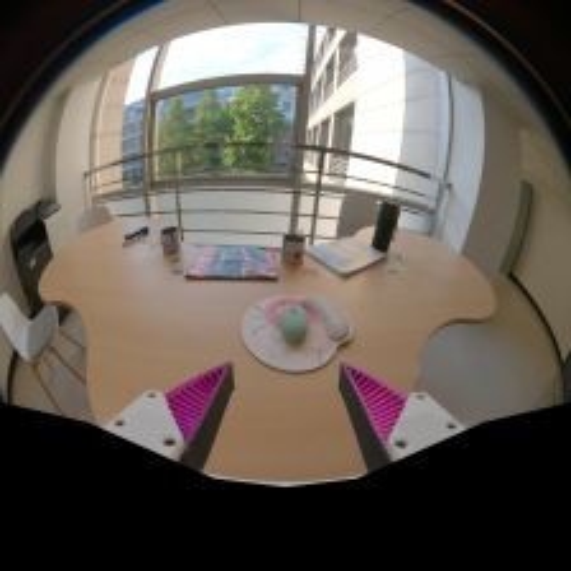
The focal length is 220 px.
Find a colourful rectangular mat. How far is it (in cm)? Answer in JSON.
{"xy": [233, 261], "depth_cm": 70.7}
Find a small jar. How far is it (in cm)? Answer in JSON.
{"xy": [294, 248], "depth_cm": 68.9}
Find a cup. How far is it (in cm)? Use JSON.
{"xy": [172, 243], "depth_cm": 70.5}
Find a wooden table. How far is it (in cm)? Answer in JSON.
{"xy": [154, 319], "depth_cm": 47.3}
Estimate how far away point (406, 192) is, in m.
1.919
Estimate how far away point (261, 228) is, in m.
2.119
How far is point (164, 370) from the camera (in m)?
0.366
